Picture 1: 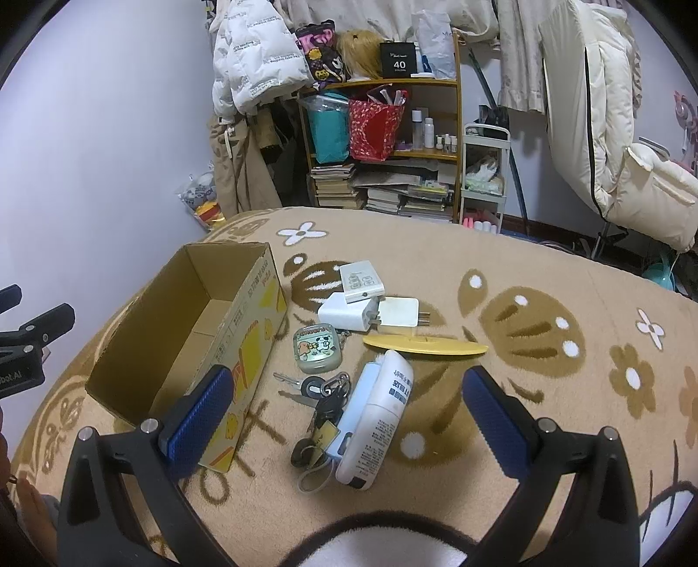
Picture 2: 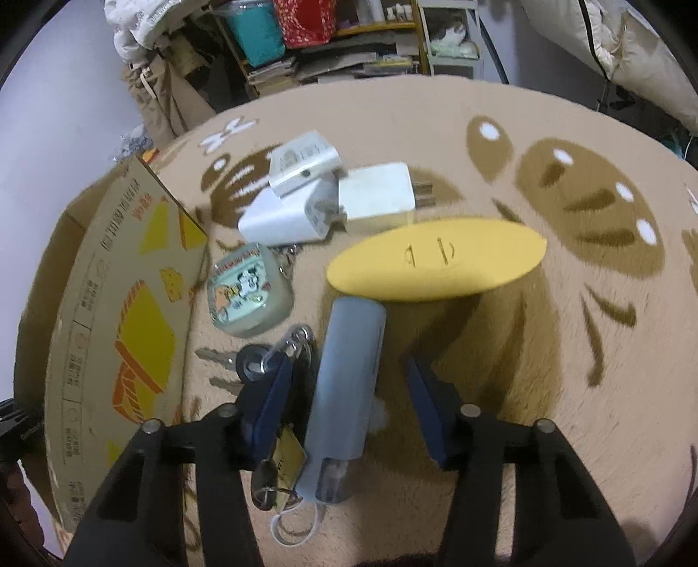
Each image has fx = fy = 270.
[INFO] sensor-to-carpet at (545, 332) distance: 0.122 m
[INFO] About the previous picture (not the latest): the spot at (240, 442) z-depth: 0.236 m
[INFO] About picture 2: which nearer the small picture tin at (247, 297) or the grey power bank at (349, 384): the grey power bank
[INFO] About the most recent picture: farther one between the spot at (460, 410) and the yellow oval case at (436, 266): the yellow oval case at (436, 266)
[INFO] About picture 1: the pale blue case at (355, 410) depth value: 0.239 m
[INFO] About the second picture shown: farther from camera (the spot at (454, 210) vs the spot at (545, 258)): the spot at (454, 210)
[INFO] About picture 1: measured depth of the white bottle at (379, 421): 0.218 m
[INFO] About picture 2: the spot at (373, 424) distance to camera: 0.129 m
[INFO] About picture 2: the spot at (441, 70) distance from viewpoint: 0.695 m
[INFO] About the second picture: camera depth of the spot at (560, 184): 0.154 m
